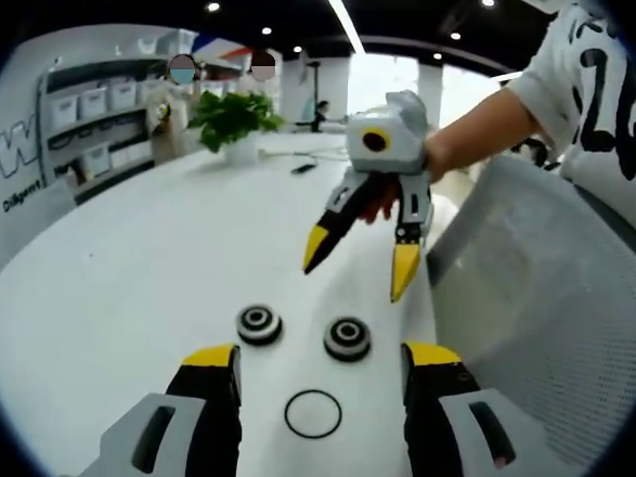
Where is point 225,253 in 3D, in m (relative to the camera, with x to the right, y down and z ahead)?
(-0.136, 0.022, 0.321)

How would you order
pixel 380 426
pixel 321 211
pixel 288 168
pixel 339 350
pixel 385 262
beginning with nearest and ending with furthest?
pixel 380 426
pixel 339 350
pixel 385 262
pixel 321 211
pixel 288 168

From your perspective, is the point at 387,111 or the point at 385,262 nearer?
the point at 387,111

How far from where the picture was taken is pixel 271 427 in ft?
0.418

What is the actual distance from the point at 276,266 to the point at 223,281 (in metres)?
0.073

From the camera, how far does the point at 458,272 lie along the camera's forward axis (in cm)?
26.6

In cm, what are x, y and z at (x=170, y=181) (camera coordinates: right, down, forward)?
(-52.4, -20.3, 68.1)

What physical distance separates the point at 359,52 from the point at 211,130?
5014 millimetres

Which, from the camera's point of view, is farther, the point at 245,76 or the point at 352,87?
the point at 352,87

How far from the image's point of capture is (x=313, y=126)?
2021 mm

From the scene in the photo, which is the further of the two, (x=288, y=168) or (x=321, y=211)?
(x=288, y=168)

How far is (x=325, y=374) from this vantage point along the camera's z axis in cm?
17.2

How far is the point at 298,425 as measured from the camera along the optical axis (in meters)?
0.131

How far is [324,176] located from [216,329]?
545 millimetres

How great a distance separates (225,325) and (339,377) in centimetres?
12.4

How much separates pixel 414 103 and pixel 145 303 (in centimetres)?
37.5

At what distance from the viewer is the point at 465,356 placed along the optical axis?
7.29 inches

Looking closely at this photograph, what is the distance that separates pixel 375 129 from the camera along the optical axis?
0.618 feet

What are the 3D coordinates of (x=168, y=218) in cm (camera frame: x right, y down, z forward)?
(-32.7, -4.4, 42.7)

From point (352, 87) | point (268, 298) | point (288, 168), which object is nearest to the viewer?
point (268, 298)

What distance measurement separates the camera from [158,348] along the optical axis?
17.3 centimetres

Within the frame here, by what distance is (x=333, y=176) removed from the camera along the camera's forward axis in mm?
669

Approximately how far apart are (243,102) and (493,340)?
0.895 m
